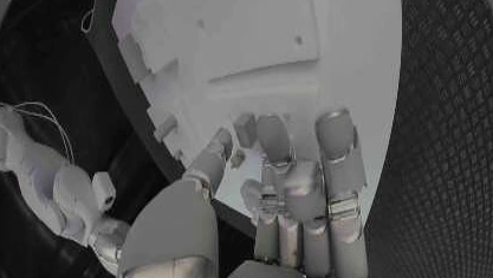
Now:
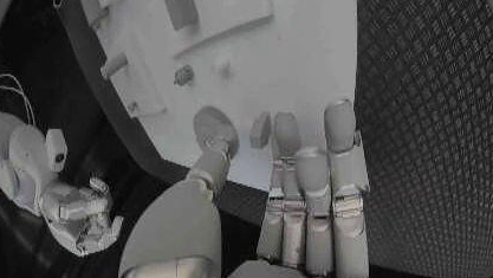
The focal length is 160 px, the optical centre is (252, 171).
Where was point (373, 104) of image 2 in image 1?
[382, 212]
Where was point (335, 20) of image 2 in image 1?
[366, 168]
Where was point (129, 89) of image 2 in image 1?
[175, 140]
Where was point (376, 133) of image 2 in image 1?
[383, 226]
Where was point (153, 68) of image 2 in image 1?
[204, 136]
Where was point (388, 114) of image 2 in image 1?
[393, 219]
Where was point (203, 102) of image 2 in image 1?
[252, 176]
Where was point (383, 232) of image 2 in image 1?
out of view
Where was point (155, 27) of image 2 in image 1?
[211, 113]
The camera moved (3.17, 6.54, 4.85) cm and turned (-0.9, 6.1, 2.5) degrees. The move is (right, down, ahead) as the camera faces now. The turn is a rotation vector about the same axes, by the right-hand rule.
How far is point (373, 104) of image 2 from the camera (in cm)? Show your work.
In image 1: (382, 212)
Lens distortion: too large to triangulate
Estimated depth ~ 9.4 cm
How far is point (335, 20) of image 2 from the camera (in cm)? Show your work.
In image 1: (366, 168)
Lens distortion: too large to triangulate
Estimated depth ~ 7.3 cm
